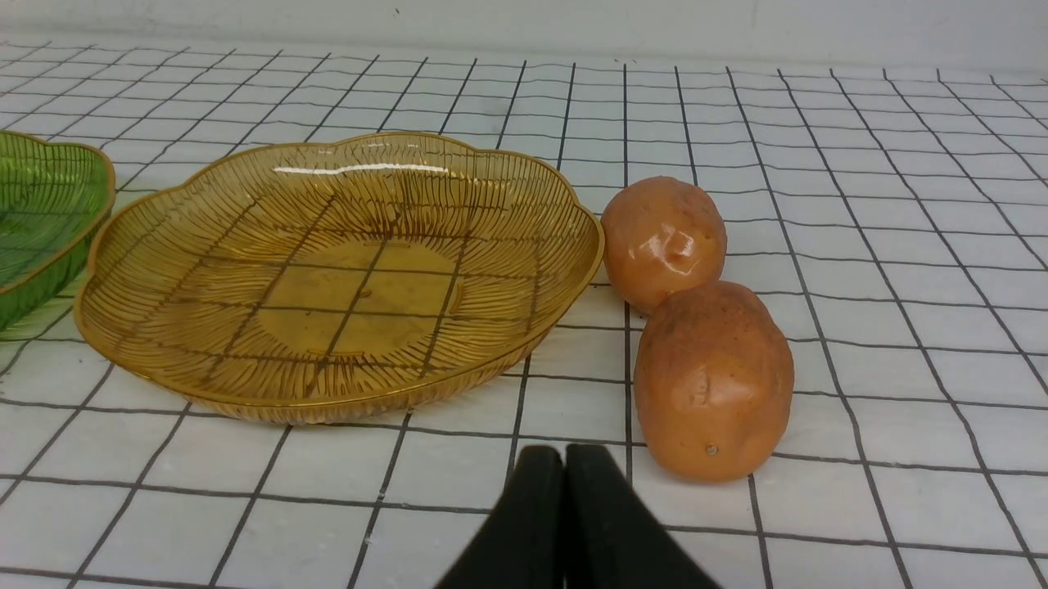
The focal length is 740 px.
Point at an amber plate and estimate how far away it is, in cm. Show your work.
Pixel: (147, 369)
Endpoints: (73, 310), (604, 249)
Span in the image = sqrt((604 - 73)**2 + (310 - 249)**2) = 534 px
Physical span ~ 24.3 cm
Depth = focal length * physical span / span in the image = 740 * 24.3 / 534 = 33.7 cm
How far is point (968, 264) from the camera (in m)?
0.437
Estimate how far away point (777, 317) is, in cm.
39.3
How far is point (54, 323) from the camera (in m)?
0.383
